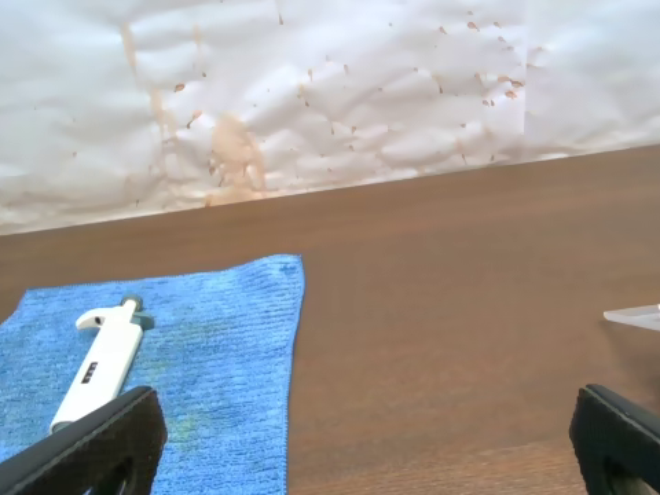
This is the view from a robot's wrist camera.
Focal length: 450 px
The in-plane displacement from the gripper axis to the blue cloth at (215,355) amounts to 0.13 m to the left and 0.16 m down.
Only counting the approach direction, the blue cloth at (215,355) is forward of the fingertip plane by 0.20 m.
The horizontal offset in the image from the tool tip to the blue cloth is 0.13 m to the left.
